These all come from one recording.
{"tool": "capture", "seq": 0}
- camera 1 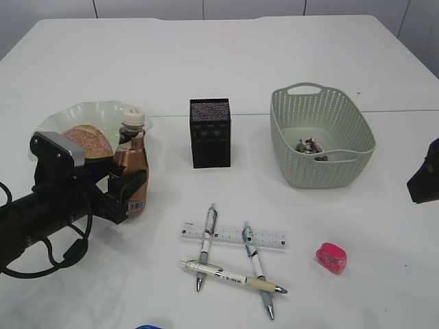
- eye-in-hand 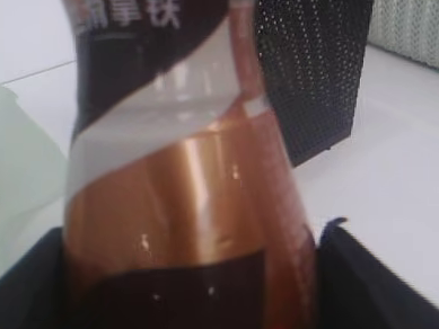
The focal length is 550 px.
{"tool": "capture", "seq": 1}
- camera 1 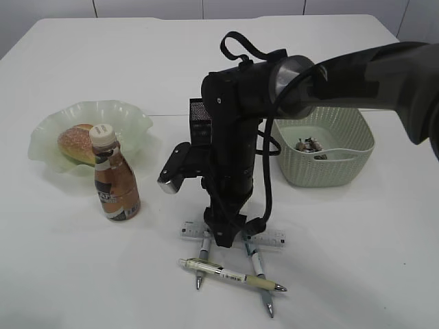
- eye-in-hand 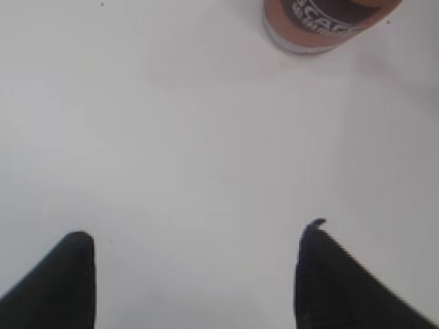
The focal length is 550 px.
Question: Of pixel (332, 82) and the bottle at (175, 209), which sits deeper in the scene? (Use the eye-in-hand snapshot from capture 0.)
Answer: Pixel (332, 82).

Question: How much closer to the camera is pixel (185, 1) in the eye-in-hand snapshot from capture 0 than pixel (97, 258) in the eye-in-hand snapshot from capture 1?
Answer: 226 mm.

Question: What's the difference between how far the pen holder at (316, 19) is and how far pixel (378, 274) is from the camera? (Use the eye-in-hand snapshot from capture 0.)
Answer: 123 mm.

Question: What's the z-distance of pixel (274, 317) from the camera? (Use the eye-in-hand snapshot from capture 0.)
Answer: 93 mm.

